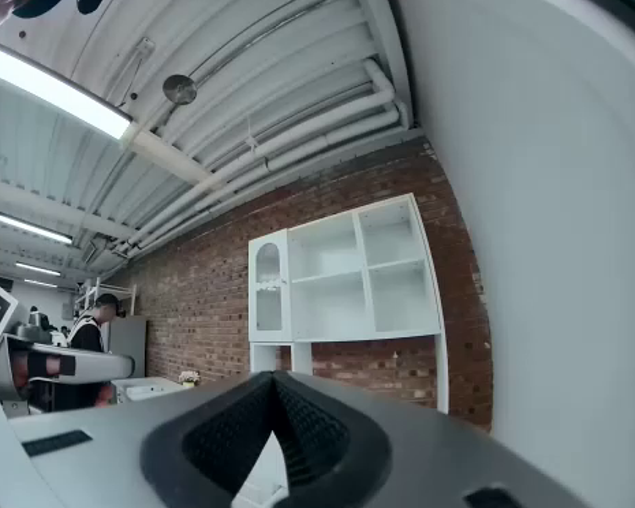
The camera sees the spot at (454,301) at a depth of 1.05 m.
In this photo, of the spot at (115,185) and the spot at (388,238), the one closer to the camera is the spot at (388,238).
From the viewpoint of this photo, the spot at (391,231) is 1.22 m away.
